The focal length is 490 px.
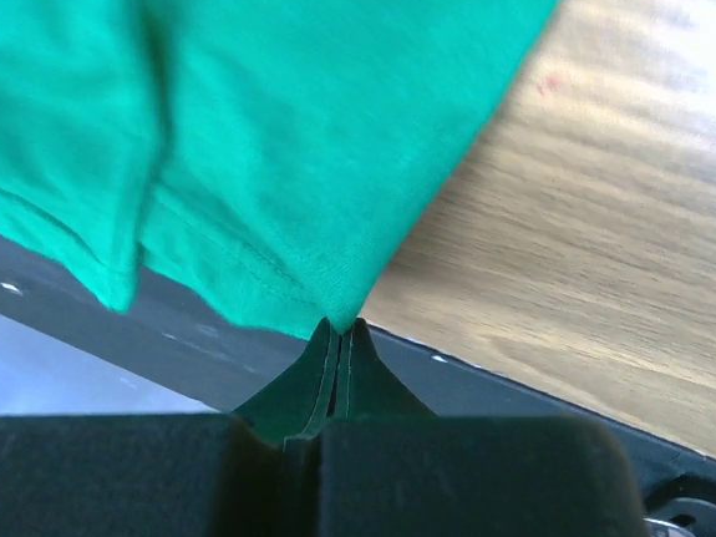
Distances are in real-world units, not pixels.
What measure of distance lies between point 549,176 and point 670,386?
84mm

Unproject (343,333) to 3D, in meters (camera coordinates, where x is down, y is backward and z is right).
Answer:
(0.017, -0.131, -0.004)

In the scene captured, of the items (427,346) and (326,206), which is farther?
(427,346)

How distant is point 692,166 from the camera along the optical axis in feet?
0.342

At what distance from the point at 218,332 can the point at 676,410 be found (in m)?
0.184

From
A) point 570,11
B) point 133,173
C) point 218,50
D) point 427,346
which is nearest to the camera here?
point 570,11

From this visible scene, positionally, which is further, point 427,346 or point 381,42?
point 427,346

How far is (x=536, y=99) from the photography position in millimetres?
107

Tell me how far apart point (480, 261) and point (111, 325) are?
0.692ft

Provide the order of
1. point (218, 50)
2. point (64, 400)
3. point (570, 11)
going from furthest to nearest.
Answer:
point (64, 400), point (218, 50), point (570, 11)

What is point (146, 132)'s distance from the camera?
0.455 ft

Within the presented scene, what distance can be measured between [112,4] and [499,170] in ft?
0.340

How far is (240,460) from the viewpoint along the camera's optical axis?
0.042m

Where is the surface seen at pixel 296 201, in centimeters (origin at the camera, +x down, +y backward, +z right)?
(-1.9, -13.5, -1.7)

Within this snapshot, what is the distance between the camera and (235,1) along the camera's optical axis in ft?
0.368

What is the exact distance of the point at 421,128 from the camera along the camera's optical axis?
115mm

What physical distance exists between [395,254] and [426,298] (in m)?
0.020

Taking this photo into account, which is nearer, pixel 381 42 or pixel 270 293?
pixel 381 42

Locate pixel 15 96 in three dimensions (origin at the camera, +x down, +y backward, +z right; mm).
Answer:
(-52, -147, -104)

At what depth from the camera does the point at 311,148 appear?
12.7 centimetres

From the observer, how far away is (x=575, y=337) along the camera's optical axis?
0.493 feet

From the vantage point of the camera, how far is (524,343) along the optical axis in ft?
0.526

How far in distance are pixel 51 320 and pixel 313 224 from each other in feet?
0.763
